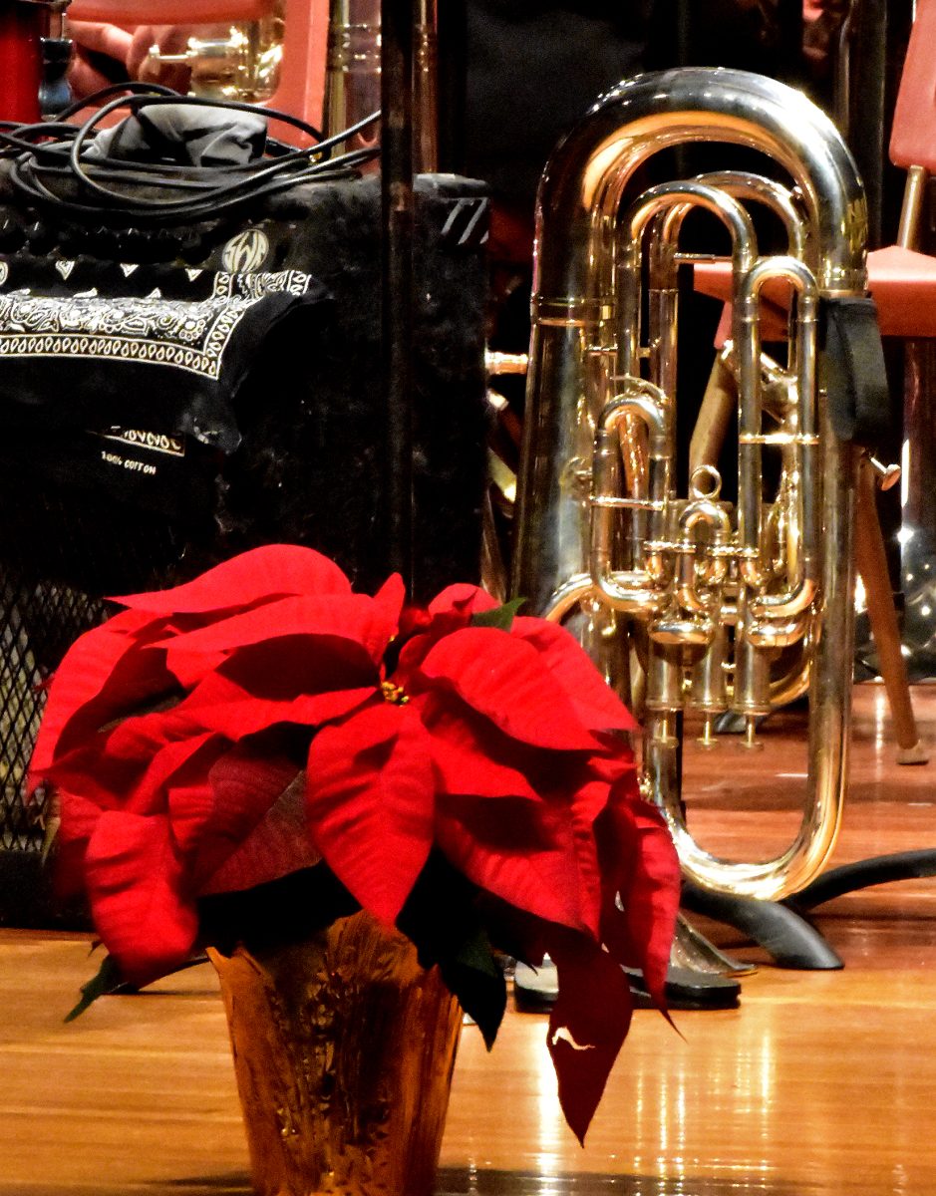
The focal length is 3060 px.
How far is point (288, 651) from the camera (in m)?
1.79
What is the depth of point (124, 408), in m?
2.52
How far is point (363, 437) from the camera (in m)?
2.56
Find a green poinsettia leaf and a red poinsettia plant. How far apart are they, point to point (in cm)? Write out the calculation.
Green poinsettia leaf: at (457, 941), depth ≈ 178.3 cm
Red poinsettia plant: at (362, 789), depth ≈ 175.1 cm
Gap across the image ≈ 10.5 cm
Depth gap = 178.3 − 175.1 = 3.2 cm
Distance = √(gap across the image² + depth gap²) = √(10.5² + 3.2²) = 11.0 cm
